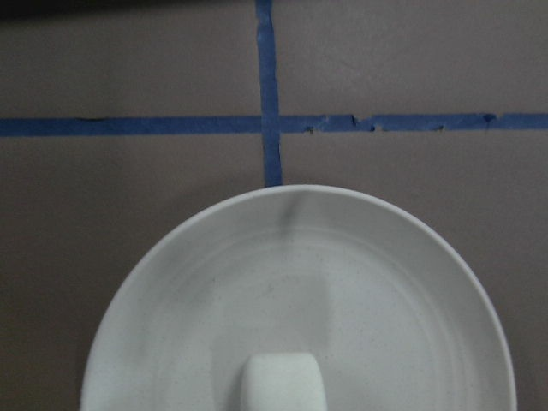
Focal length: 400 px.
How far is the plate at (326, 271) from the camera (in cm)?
19.1
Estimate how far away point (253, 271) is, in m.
0.20
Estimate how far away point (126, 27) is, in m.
0.22
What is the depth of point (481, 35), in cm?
24.1
